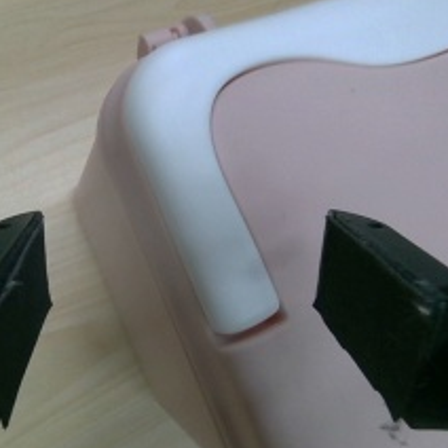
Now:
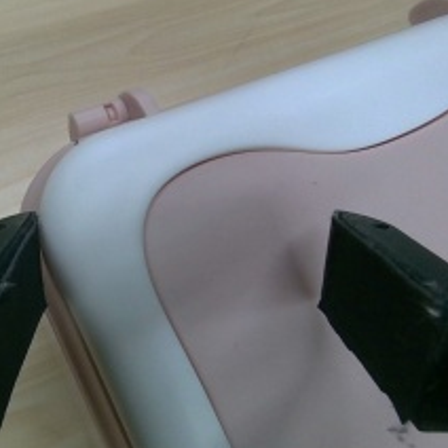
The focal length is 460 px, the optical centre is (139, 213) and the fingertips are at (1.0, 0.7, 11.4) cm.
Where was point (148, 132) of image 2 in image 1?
[212, 42]
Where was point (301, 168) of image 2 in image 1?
[342, 79]
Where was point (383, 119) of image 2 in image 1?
[418, 39]
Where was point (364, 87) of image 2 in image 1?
[401, 13]
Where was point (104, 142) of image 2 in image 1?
[174, 50]
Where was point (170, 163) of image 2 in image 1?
[230, 67]
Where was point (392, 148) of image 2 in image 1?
[425, 67]
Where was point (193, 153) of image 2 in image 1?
[250, 59]
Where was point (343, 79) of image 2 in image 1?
[382, 6]
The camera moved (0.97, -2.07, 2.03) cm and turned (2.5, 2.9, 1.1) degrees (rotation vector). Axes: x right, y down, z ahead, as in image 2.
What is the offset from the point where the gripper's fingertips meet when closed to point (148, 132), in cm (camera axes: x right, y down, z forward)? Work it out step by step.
Same point in image 1: (212, 42)
Lens distortion: small
With the camera's turn undone = (212, 42) rotated by (-2.5, -2.9, -1.1) degrees = (184, 64)
Shift in y = 64 - 132 = -68 px
Pixels from centre = 64 - 213 = -149 px
Depth = (focal length * move down - pixels from centre * move ahead) / shift = (460 * (-2.07) - (-149) * 2.03) / (-68) = (-952.2 - (-302.47)) / (-68) = -649.73 / (-68) = 9.6 cm
Right of the camera = (x - centre x) * depth / focal length = (148 - 139) * 9.6 / 460 = 0.2 cm
Down from the camera = (y - centre y) * depth / focal length = (132 - 213) * 9.6 / 460 = -1.7 cm
From the fingertips = (right, down, depth) - fingertips = (0.2, -1.7, 9.6) - (1.0, 0.7, 11.4) = (-0.8, -2.4, -1.8) cm
Would closing now pinch that exact spot? no
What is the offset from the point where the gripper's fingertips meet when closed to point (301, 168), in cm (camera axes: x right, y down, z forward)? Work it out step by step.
Same point in image 1: (342, 79)
Lens distortion: small
With the camera's turn undone = (342, 79) rotated by (-2.5, -2.9, -1.1) degrees = (310, 99)
Shift in y = 99 - 168 = -69 px
Pixels from centre = 99 - 213 = -114 px
Depth = (focal length * move down - pixels from centre * move ahead) / shift = (460 * (-2.07) - (-114) * 2.03) / (-69) = (-952.2 - (-231.42)) / (-69) = -720.78 / (-69) = 10.4 cm
Right of the camera = (x - centre x) * depth / focal length = (301 - 139) * 10.4 / 460 = 3.7 cm
Down from the camera = (y - centre y) * depth / focal length = (168 - 213) * 10.4 / 460 = -1.0 cm
From the fingertips = (right, down, depth) - fingertips = (3.7, -1.0, 10.4) - (1.0, 0.7, 11.4) = (2.7, -1.7, -1.0) cm
Would closing now pinch that exact spot? no
